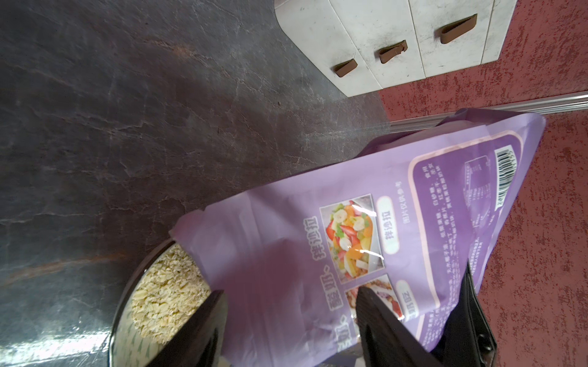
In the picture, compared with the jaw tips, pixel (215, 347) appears lower.
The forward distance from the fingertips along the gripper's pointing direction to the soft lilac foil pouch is 0.040 meters.
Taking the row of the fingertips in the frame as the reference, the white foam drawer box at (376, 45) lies above it.
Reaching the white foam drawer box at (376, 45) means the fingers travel 0.127 meters to the right, 0.120 meters up and 0.299 meters forward.
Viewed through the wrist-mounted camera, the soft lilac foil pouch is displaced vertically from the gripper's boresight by 0.032 meters up.
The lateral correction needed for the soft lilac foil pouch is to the right.
